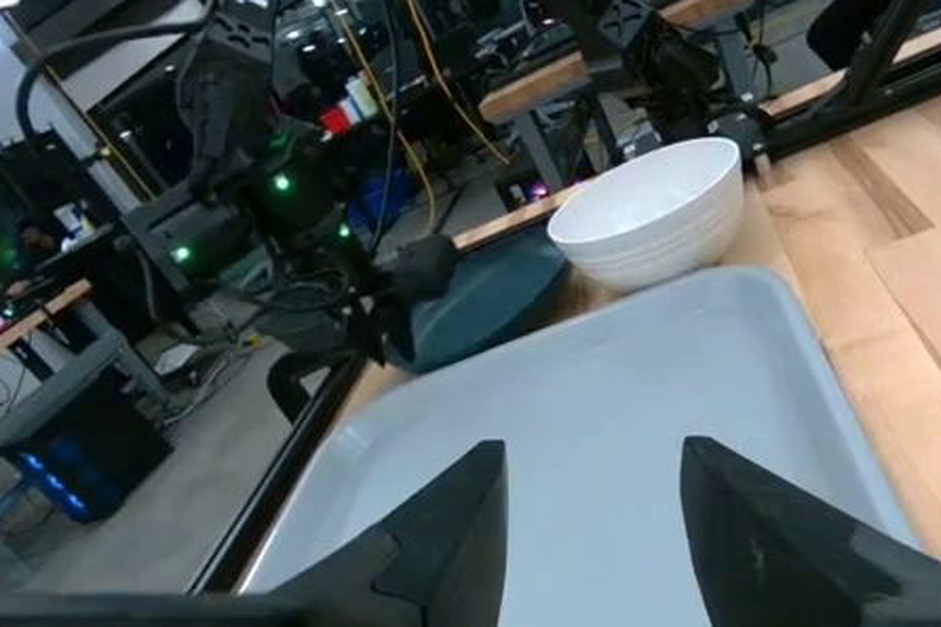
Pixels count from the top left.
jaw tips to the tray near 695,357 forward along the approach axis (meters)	0.308
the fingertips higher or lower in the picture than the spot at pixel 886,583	higher
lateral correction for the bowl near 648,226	right
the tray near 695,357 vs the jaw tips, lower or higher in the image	higher
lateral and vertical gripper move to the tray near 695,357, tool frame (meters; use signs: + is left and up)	[-0.088, -0.096]
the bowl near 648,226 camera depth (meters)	0.470
